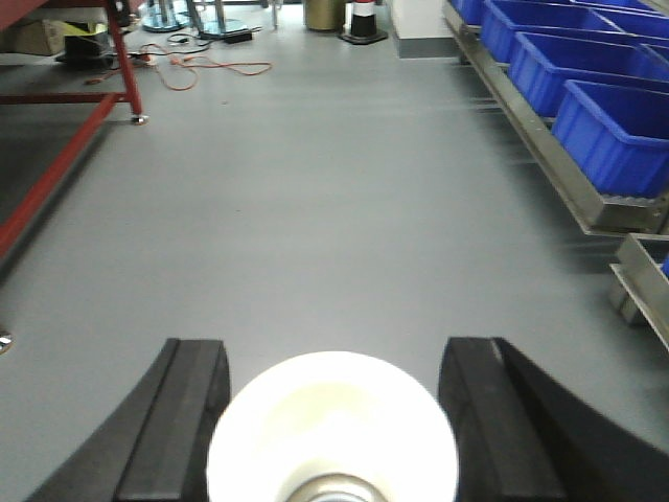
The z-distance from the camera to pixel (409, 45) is 9.3 feet.
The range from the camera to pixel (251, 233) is 5.8 feet.
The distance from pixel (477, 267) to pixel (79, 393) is 3.8 feet.
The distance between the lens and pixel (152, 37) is 10.5 feet.
